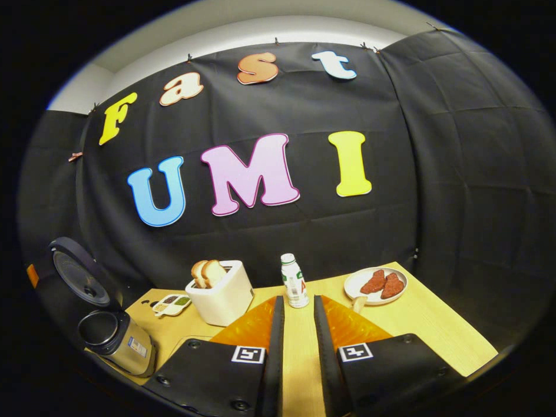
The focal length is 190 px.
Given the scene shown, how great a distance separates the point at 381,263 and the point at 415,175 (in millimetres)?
525

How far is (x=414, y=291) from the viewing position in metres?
0.397

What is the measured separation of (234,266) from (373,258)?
0.615 m

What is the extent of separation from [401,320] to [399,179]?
0.683 m

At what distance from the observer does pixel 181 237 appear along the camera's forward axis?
0.735 meters

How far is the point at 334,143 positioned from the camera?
2.335ft

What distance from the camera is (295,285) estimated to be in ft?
1.610

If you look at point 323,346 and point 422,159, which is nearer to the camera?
point 323,346

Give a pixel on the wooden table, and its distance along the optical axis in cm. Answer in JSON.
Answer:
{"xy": [424, 332], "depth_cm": 23.5}

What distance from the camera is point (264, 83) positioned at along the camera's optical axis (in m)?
0.690

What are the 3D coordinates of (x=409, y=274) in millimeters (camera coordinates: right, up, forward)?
(434, -251, 485)

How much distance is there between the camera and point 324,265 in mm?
757

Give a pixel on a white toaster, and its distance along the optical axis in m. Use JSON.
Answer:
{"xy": [221, 297], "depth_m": 0.437}

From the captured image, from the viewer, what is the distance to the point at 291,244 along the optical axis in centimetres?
74.5

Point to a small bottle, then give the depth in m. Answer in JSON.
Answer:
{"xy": [293, 282], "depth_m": 0.489}

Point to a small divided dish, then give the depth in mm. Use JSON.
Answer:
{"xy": [172, 304], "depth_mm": 562}

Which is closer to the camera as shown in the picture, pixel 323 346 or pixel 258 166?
pixel 323 346

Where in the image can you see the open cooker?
[115, 341]

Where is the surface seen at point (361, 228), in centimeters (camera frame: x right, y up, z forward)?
(35.5, -9.5, 74.6)

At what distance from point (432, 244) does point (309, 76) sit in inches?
43.04

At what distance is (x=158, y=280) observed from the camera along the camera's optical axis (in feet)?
2.440
